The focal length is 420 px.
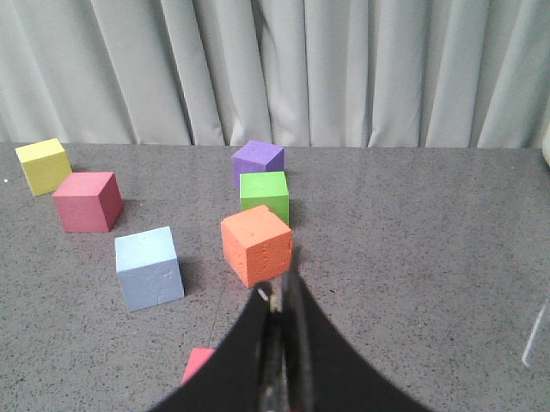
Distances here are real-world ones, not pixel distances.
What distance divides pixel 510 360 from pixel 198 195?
0.444m

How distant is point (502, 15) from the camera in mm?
637

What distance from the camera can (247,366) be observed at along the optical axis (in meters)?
0.074

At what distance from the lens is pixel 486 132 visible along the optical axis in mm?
735

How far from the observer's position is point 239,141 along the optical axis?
77.2 centimetres

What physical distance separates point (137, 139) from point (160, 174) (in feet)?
0.458

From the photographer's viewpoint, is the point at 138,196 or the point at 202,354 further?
the point at 138,196

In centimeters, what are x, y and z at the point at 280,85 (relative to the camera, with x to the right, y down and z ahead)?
(1.4, -18.8, 72.0)

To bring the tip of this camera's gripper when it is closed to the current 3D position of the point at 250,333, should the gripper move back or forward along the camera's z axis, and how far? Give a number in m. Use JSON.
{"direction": "back", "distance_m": 0.031}

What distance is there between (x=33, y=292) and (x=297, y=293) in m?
0.481

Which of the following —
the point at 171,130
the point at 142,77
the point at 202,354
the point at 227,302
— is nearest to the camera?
the point at 202,354

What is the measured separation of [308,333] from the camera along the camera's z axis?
8.4 cm

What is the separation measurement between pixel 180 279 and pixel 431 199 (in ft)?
1.244

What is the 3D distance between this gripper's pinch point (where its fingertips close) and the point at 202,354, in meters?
0.250

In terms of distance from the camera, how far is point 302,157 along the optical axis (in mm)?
738

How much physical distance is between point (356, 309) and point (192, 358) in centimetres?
19.0

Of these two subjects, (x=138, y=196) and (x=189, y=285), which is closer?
(x=189, y=285)

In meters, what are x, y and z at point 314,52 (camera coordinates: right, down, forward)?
(0.068, -0.229, 0.678)

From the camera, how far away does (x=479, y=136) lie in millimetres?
748

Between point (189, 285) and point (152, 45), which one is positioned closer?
point (189, 285)

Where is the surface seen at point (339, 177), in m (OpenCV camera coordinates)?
(0.109, -0.030, 0.680)

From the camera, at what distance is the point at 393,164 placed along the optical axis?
71.0 centimetres

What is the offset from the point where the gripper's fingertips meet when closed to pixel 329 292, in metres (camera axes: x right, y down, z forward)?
(0.061, 0.075, 0.357)

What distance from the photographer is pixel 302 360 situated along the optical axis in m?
0.076

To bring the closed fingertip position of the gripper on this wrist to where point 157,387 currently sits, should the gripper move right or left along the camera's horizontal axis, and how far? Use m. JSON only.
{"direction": "left", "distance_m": 0.106}

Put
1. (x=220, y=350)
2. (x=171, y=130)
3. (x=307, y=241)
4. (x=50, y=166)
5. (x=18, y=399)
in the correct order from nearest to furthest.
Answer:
(x=220, y=350) → (x=18, y=399) → (x=307, y=241) → (x=50, y=166) → (x=171, y=130)

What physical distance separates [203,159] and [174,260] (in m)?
0.327
